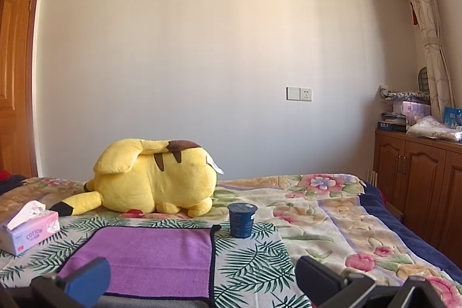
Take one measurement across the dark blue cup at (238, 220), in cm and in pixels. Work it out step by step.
Actual size ≈ 5.3 cm
Edges: (229, 220), (253, 220)
Apparent size = 253 - 229 = 24 px
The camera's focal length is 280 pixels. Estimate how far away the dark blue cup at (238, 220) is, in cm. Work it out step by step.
Depth = focal length × actual size / apparent size = 280 × 5.3 / 24 = 61.8 cm
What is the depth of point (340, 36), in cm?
151.8
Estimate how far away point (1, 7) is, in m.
0.744
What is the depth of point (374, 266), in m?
0.499
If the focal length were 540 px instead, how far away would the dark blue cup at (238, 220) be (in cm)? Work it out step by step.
Depth = focal length × actual size / apparent size = 540 × 5.3 / 24 = 119.2 cm
